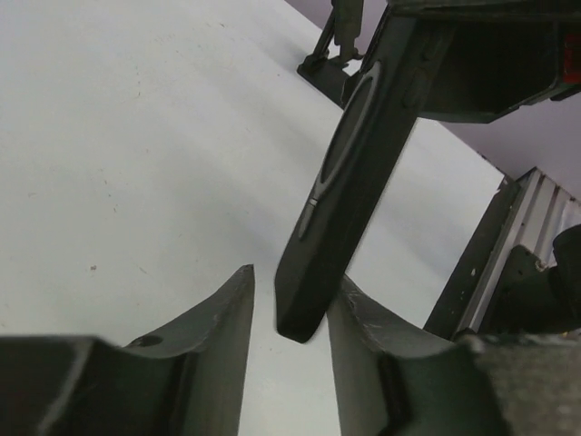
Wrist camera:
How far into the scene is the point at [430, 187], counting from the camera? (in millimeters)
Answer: 477 mm.
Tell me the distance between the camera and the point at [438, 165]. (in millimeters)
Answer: 509 mm.
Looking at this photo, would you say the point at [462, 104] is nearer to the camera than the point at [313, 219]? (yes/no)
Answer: No.
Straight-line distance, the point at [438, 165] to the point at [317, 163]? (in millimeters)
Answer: 197 mm.
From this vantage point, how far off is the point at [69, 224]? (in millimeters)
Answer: 293 mm.
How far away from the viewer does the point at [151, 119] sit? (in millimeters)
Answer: 381 mm.
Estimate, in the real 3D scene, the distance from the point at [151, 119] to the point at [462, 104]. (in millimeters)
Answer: 318 mm.
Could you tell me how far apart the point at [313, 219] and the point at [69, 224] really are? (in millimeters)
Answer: 262 mm.
